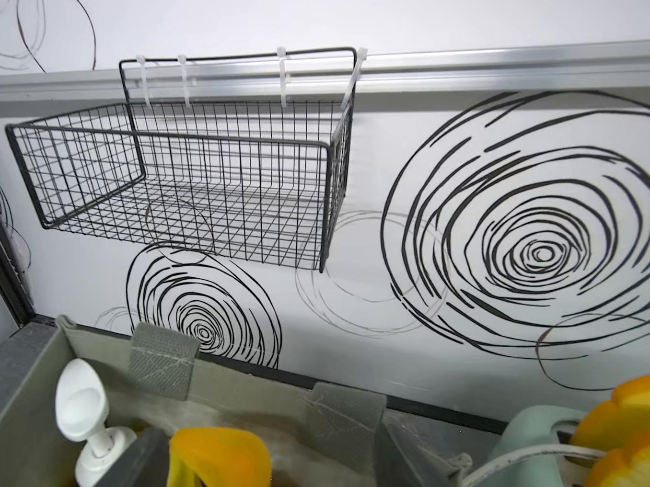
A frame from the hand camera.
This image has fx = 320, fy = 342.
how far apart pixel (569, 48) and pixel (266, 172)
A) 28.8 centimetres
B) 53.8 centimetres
A

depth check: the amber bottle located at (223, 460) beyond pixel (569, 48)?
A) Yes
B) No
B

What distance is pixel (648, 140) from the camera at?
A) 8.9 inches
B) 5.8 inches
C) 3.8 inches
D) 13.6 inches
D

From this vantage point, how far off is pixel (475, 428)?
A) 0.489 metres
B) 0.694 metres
A

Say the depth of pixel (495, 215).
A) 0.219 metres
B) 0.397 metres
B

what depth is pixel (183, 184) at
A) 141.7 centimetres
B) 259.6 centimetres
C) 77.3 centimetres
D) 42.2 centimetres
D

